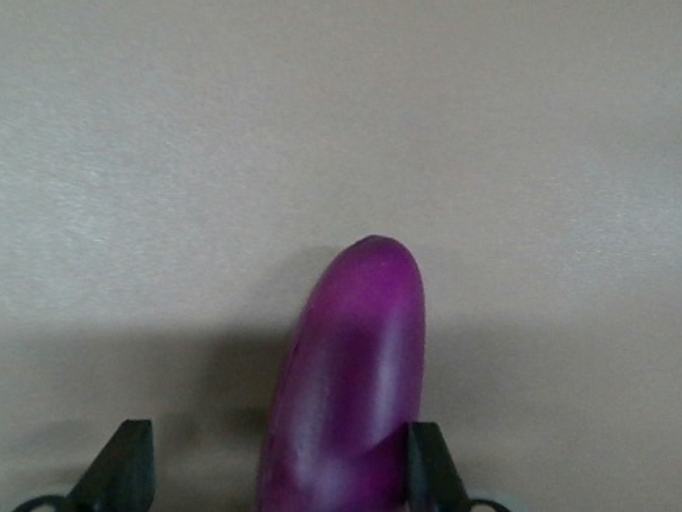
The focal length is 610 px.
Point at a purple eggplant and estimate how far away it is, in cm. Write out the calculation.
Location: (330, 486)
Endpoints: (272, 407), (407, 422)
Apparent span = √((407 − 272)² + (422 − 407)²) = 136 px
Actual span ≈ 3.3 cm
Distance = focal length × actual span / apparent span = 610 × 3.3 / 136 = 14.8 cm
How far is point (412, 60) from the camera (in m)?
0.202
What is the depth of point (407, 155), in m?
0.198
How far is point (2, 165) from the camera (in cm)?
17.1
